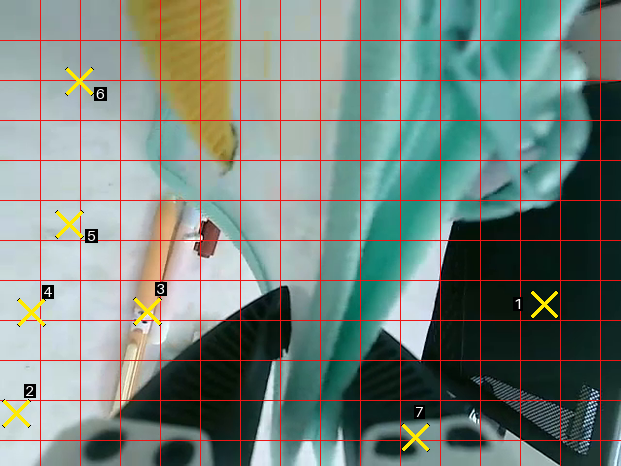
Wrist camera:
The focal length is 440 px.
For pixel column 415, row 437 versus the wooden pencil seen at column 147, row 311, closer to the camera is pixel column 415, row 437.
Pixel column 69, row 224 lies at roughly 8.5 in from the camera.
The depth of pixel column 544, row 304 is 23.3 in.
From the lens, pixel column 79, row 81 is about 8.1 in away.
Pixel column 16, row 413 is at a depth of 8.4 in.
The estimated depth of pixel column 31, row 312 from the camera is 8.3 in.
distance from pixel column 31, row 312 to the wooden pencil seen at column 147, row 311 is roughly 2.2 in
